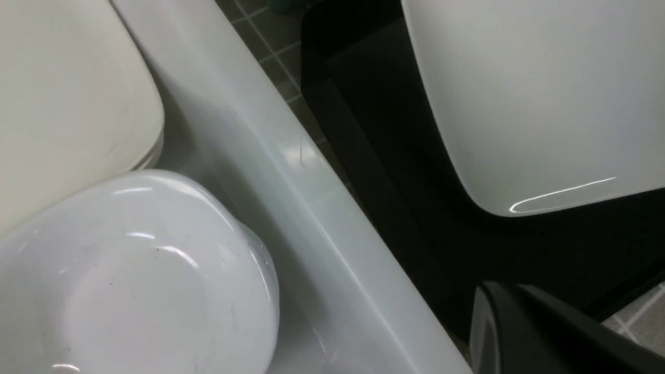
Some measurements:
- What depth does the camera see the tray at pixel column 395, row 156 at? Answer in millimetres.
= 342
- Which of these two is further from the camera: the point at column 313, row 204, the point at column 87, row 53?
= point at column 87, row 53
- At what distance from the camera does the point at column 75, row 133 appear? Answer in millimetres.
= 297
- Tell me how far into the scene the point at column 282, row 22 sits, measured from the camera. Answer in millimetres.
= 367
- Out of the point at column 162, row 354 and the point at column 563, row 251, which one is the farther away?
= point at column 563, row 251
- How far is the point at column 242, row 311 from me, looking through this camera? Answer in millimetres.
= 230
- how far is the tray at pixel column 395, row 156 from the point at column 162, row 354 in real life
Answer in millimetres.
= 200
